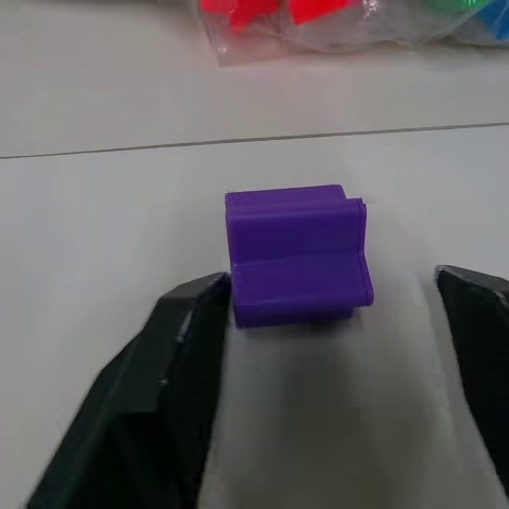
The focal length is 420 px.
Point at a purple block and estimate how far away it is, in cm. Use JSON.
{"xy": [296, 239], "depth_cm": 9.5}
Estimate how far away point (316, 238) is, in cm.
9.6
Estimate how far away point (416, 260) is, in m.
0.12
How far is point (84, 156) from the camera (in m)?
0.13
